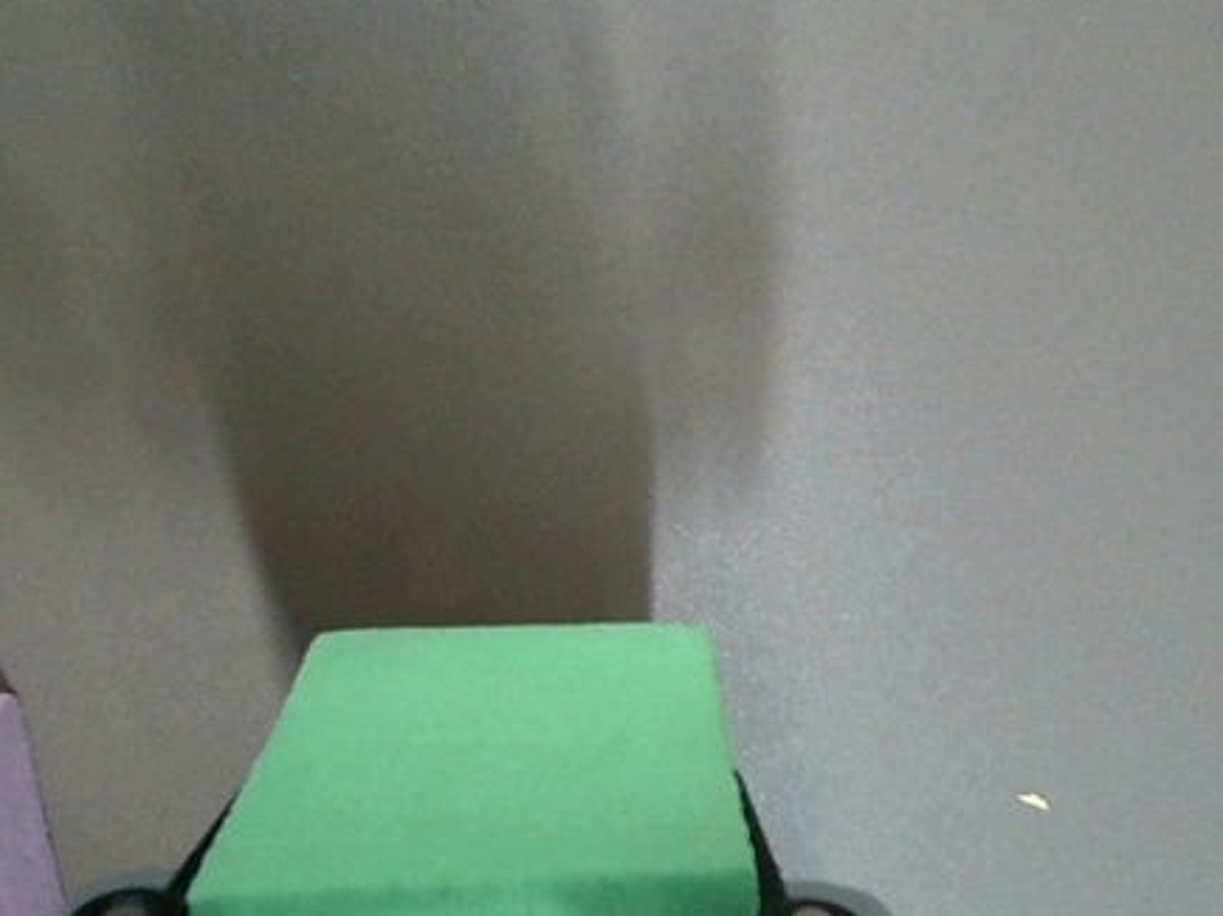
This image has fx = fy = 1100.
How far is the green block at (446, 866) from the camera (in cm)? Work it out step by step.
True size: about 5.7 cm
Edges: (204, 866), (753, 866)
Apparent size = 753 - 204 = 549 px
Depth = focal length * true size / apparent size = 1100 * 5.7 / 549 = 11.4 cm
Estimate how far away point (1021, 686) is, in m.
0.205
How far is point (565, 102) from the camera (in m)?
0.173
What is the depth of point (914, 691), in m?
0.205
